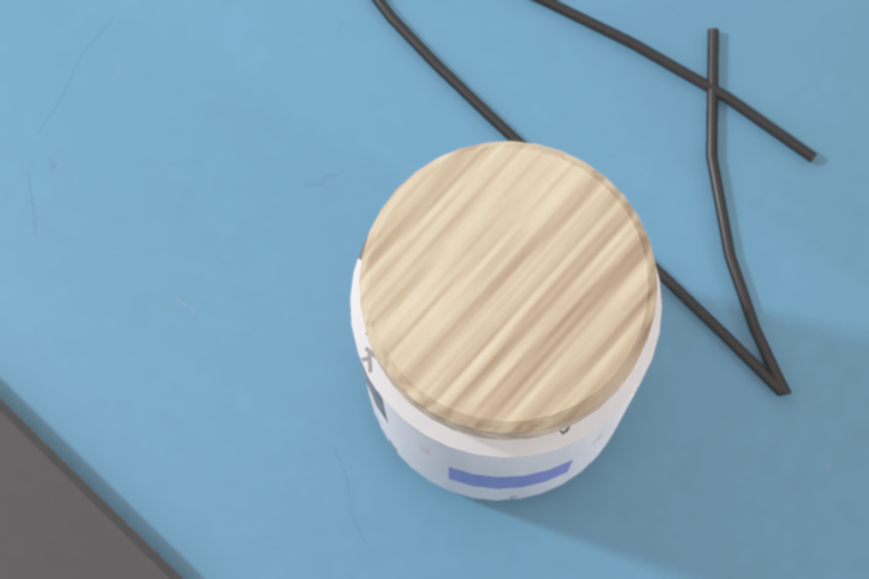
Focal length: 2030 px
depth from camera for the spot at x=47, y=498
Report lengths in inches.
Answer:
19.6
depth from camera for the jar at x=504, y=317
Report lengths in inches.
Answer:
16.0
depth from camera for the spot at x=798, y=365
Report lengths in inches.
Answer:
20.3
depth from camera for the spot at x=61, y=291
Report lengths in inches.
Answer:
20.5
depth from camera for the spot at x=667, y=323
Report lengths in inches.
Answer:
20.4
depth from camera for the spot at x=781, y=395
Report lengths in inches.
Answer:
20.2
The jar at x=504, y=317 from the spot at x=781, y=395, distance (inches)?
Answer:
5.2
